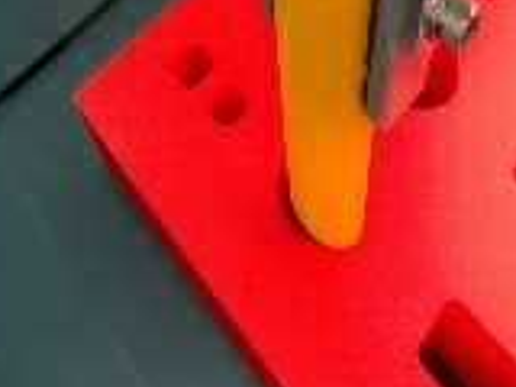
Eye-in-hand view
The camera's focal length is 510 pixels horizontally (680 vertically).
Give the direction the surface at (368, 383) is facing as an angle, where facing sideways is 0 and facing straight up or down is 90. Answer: 89°
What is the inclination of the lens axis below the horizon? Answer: 62°
